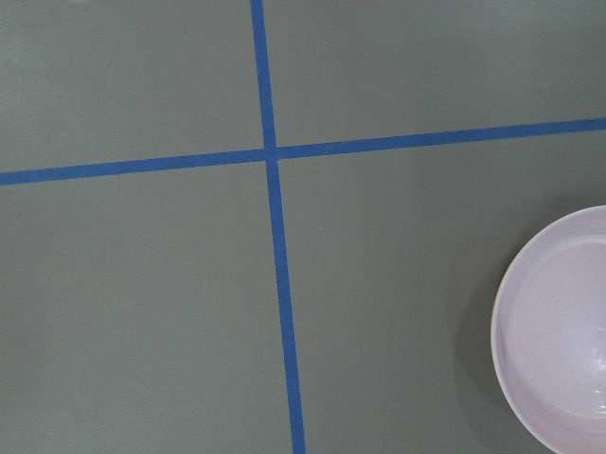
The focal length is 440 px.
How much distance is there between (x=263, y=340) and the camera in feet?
1.167

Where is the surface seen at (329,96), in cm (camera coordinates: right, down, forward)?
(2.2, -11.0, 36.4)

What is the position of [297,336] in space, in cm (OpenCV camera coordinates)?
(-0.4, 8.7, 35.6)

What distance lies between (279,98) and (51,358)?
0.917 feet

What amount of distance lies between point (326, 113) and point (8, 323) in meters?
0.308

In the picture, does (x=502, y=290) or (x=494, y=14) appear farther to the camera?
(x=494, y=14)

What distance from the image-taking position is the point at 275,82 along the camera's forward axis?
0.364 metres

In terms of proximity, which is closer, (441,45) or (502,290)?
(502,290)

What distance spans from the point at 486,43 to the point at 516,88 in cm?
4.5

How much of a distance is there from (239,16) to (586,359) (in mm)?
400

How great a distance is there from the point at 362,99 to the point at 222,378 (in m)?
0.255

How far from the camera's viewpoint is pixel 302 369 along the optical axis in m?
0.356

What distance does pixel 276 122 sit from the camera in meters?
0.362

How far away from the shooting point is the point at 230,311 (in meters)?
0.356

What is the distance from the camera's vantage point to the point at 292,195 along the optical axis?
361mm

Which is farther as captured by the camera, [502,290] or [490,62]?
[490,62]

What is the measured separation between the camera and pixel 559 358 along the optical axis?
35.4 centimetres

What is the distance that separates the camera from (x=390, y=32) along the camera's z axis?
368 millimetres

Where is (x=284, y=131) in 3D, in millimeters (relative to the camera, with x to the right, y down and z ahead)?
(-15, -80, 362)

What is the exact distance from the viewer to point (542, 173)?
36.7 centimetres

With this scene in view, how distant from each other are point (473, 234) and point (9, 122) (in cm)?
39.1
